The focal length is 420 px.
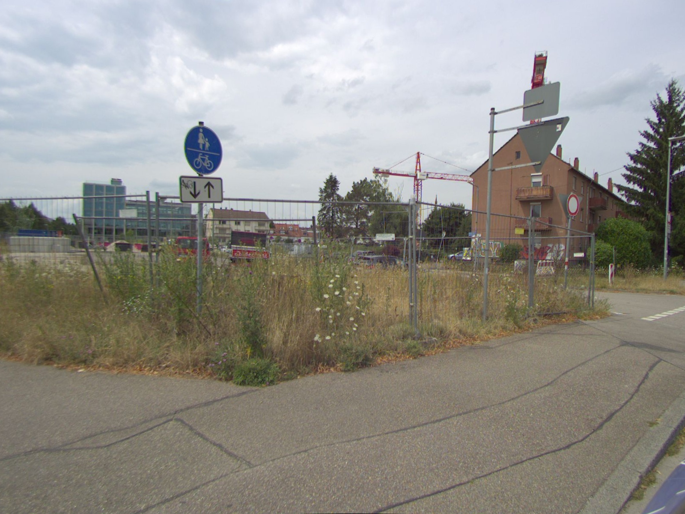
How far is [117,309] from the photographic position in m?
6.04

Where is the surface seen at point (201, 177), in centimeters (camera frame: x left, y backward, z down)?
(180, -547, -98)

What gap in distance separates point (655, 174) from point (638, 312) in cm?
3795

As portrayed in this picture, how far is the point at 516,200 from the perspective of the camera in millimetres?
41757

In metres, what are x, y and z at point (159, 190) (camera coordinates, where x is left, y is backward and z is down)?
(2.42, -5.68, -0.84)

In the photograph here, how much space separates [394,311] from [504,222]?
131ft

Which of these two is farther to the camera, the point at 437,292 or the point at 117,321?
the point at 437,292

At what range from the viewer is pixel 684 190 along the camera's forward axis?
131 ft

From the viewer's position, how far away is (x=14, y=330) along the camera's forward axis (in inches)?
209

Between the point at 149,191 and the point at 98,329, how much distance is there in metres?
1.81

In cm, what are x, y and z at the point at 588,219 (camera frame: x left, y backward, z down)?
(-2591, -4406, -377)

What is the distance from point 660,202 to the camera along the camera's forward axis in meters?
41.8

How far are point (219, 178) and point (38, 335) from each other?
9.00 feet

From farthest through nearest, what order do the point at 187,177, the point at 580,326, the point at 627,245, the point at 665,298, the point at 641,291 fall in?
the point at 627,245
the point at 641,291
the point at 665,298
the point at 580,326
the point at 187,177

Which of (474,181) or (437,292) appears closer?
(437,292)

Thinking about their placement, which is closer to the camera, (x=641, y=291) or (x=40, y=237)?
(x=641, y=291)

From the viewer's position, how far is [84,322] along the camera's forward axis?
211 inches

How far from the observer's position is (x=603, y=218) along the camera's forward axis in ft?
164

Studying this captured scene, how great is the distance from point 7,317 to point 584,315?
1003 centimetres

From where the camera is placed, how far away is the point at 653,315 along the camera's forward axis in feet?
35.9

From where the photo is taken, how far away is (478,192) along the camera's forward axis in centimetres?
4431

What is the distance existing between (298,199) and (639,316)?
9.40 metres

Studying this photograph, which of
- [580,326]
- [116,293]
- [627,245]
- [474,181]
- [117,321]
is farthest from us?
[627,245]
